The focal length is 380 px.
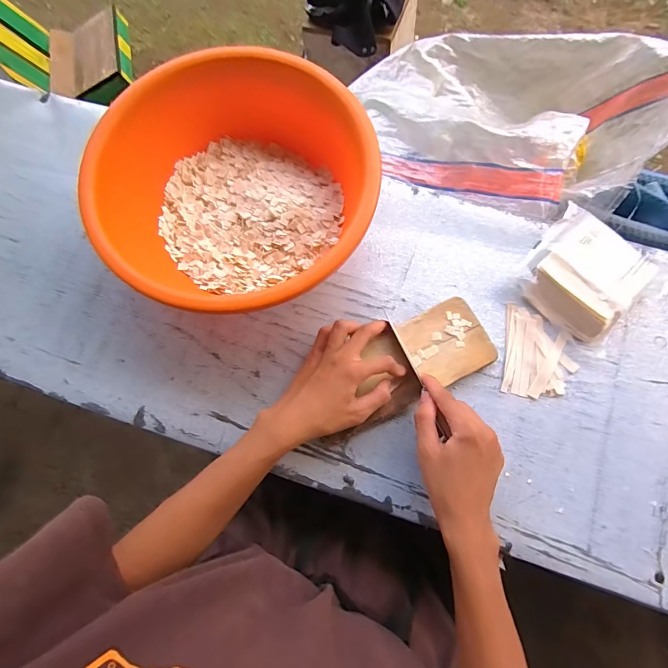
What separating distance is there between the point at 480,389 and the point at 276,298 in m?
0.26

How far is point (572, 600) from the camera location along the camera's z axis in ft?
3.48

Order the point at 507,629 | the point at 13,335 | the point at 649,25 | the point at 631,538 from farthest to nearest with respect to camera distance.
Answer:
the point at 649,25 → the point at 13,335 → the point at 631,538 → the point at 507,629

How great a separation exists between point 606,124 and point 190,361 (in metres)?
0.77

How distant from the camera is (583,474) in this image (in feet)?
1.37

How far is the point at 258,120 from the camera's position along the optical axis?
0.56 meters

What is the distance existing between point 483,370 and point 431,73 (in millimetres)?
524

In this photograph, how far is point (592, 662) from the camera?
102.2 centimetres

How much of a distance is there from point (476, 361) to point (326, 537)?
0.29m

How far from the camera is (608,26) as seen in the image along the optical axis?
1.66 m

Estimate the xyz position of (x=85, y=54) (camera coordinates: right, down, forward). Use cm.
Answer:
(-89.6, -100.5, 136.7)

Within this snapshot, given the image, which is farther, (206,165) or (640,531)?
(206,165)

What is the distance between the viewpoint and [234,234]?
0.49 meters

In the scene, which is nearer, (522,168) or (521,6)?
(522,168)

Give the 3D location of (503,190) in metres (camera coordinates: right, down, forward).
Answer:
(0.251, -0.213, 0.564)

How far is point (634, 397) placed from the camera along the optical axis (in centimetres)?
43.2

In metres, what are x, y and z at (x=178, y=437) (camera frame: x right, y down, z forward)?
(-0.185, 0.123, 0.453)

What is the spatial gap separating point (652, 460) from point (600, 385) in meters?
0.09

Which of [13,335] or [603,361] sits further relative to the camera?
[13,335]

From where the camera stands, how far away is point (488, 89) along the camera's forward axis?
0.68 m

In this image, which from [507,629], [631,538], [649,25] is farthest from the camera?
[649,25]

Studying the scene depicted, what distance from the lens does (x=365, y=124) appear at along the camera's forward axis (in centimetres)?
40.6

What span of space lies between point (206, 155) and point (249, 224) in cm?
13.7
